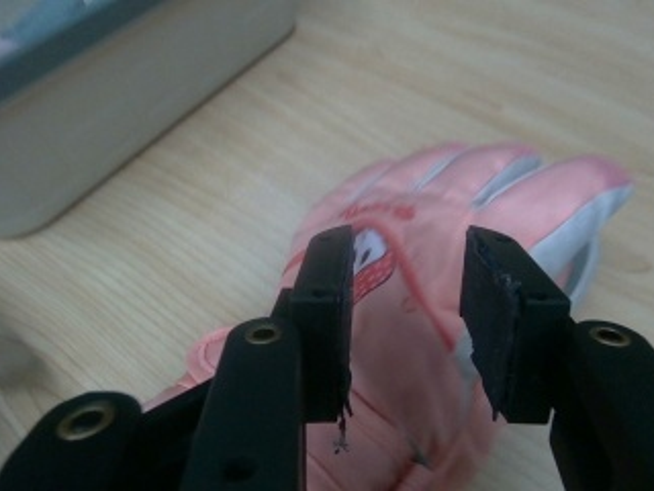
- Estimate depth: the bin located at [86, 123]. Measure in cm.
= 23.7
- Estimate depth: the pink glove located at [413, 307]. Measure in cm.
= 15.6
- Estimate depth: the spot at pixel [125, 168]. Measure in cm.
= 27.5
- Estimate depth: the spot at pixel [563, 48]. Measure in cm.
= 30.5
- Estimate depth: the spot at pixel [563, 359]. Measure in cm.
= 6.9
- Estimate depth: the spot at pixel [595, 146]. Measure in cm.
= 25.8
